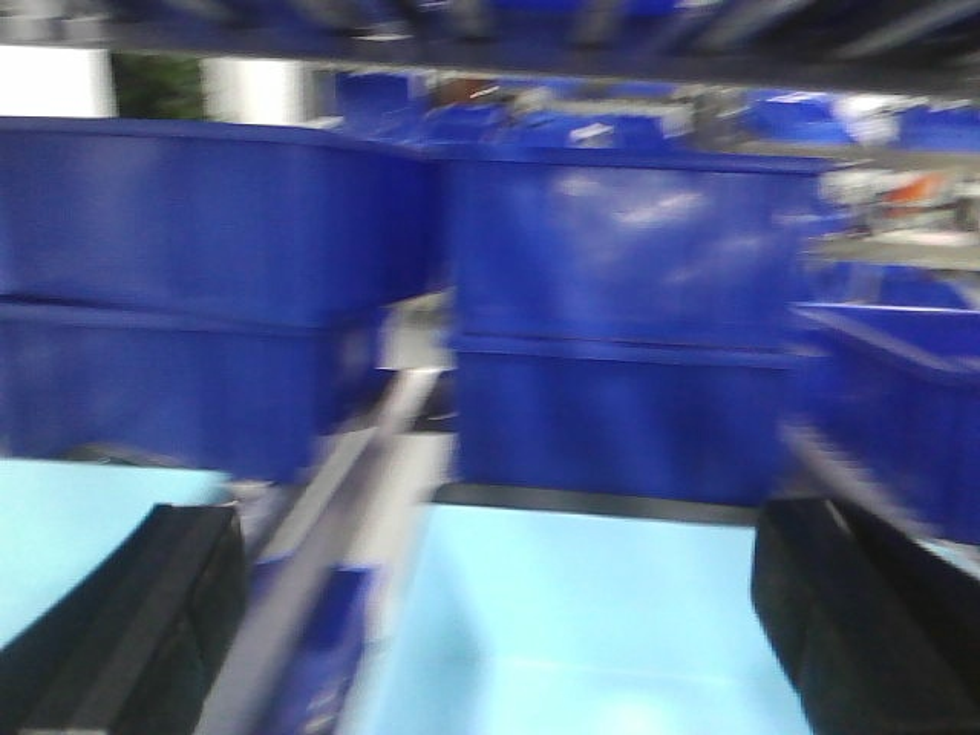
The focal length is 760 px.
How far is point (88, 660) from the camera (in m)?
0.083
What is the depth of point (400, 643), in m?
0.350
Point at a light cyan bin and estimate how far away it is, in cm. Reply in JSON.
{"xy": [548, 623], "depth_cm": 47.2}
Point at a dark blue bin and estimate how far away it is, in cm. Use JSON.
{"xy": [593, 417], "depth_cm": 71.5}
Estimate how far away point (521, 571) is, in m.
0.463
